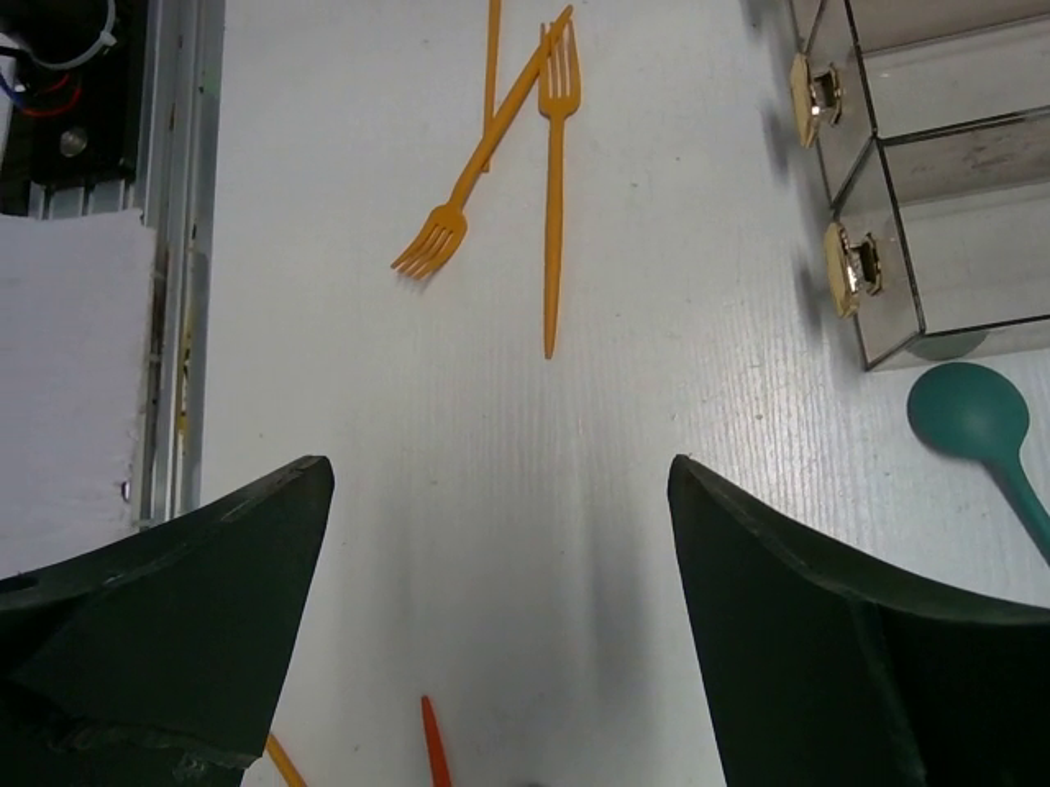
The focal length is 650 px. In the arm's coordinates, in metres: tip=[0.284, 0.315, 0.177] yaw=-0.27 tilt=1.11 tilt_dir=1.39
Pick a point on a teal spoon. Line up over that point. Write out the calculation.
Teal spoon: pixel (968, 410)
Going straight down, the gripper lands at: (573, 509)
Error right in the picture ~ 0.170 m
Error up in the picture ~ 0.040 m
Picture right, in the arm's axes = (cos(yaw), sin(yaw)) = (cos(-0.27), sin(-0.27)) = (0.964, -0.267)
Picture up, in the arm's axes = (-sin(yaw), cos(yaw)) = (0.267, 0.964)
Move = error right * picture right + error up * picture up = 0.170 * (0.964, -0.267) + 0.040 * (0.267, 0.964) = (0.175, -0.007) m
Target = tip + move = (0.284, 0.315) + (0.175, -0.007) = (0.459, 0.308) m
Distance to move = sqrt(0.175**2 + (-0.007)**2) = 0.175 m
Already lined up (within 0.02 m)? 0.175 >= 0.02, so no
